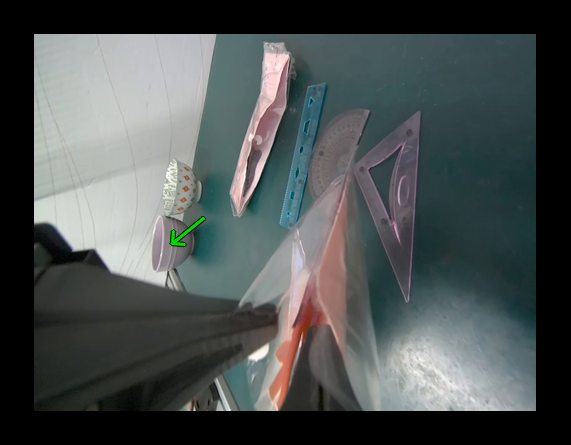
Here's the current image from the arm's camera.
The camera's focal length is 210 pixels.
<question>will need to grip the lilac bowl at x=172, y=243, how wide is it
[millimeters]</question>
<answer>96 mm.</answer>
